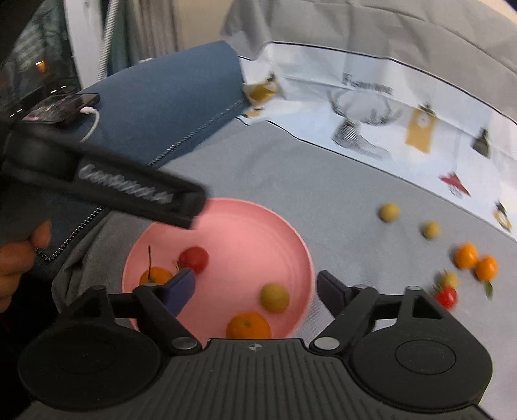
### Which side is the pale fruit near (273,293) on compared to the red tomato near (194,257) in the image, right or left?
right

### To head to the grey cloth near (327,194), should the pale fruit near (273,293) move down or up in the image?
up

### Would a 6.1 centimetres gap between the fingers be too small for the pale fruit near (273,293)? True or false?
false

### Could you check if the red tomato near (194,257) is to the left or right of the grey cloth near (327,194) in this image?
left

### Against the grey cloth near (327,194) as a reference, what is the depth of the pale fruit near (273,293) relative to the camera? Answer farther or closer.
closer

